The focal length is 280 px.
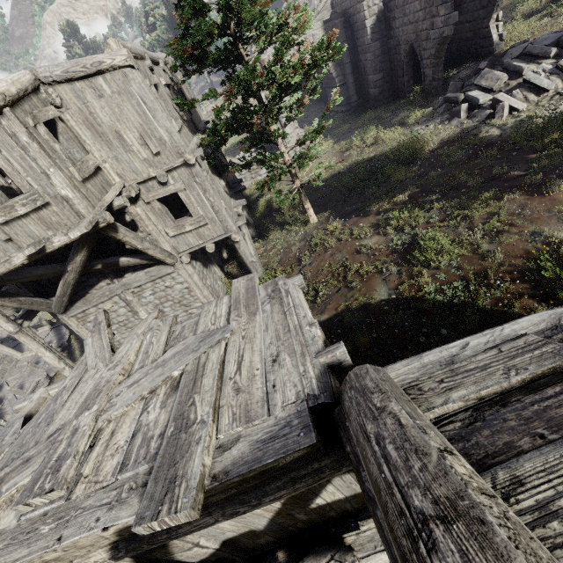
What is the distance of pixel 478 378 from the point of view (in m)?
1.92

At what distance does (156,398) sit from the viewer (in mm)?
3236

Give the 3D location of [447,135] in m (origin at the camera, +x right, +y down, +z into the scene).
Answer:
(7.27, -6.38, 12.34)

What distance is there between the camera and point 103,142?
7934 mm

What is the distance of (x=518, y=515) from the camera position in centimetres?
116

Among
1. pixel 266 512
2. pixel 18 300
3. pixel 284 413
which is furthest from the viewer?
pixel 18 300

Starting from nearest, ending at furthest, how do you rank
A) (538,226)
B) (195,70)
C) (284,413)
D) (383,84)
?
(284,413) → (538,226) → (195,70) → (383,84)

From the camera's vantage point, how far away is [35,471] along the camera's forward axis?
2.83 metres

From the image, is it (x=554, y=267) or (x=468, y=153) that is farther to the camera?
(x=468, y=153)

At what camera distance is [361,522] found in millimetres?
4027

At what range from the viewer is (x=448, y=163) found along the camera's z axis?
10492 millimetres

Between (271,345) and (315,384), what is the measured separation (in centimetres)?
86

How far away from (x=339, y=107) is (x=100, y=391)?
24.9 metres

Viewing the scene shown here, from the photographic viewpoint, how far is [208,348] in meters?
3.54

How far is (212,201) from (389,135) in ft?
36.8

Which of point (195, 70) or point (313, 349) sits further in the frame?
point (195, 70)

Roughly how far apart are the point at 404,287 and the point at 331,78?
66.6 ft

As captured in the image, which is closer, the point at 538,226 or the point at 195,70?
the point at 538,226

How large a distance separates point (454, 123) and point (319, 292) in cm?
1034

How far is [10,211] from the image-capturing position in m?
6.38

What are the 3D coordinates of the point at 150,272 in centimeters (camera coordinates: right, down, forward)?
(-467, -33, 1005)

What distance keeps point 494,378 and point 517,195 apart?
8423 mm

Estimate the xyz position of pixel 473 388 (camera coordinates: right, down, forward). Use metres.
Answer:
(1.27, 0.71, 1.86)
